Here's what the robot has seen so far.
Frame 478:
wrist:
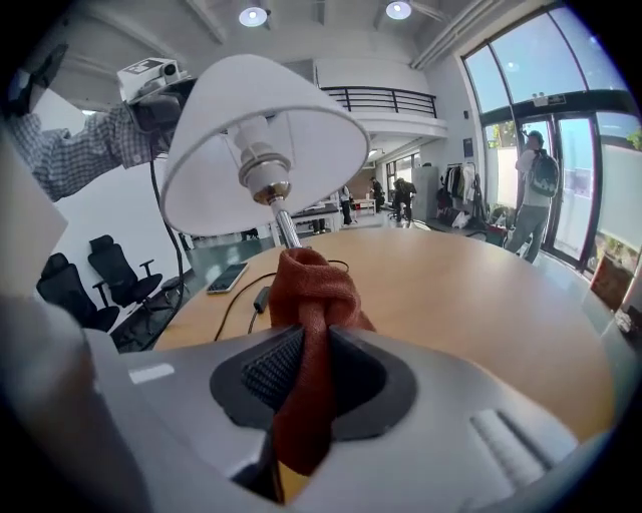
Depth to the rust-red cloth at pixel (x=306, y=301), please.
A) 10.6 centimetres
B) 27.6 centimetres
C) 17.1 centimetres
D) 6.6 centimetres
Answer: A) 10.6 centimetres
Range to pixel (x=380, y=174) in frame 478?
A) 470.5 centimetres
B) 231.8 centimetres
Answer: A) 470.5 centimetres
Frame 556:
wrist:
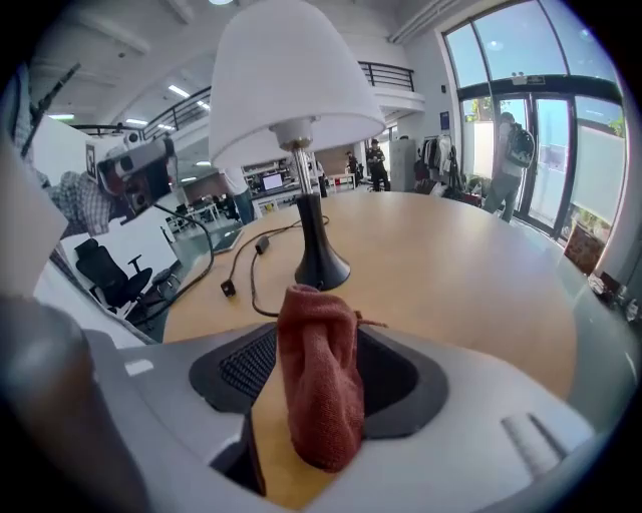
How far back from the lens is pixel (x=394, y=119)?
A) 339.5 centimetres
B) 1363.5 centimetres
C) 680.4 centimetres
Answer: A) 339.5 centimetres
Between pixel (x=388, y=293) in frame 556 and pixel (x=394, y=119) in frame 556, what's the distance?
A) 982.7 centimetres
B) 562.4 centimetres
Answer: B) 562.4 centimetres
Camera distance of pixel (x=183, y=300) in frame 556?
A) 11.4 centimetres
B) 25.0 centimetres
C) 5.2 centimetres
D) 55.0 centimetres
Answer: B) 25.0 centimetres
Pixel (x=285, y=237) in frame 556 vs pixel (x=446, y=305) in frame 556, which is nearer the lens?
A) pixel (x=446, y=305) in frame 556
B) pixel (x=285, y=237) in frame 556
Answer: A) pixel (x=446, y=305) in frame 556
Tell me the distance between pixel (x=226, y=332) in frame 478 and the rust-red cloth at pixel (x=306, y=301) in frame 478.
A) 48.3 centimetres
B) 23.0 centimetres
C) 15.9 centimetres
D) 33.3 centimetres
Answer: B) 23.0 centimetres
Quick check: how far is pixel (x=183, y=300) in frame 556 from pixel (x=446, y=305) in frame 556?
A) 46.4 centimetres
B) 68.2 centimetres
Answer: A) 46.4 centimetres
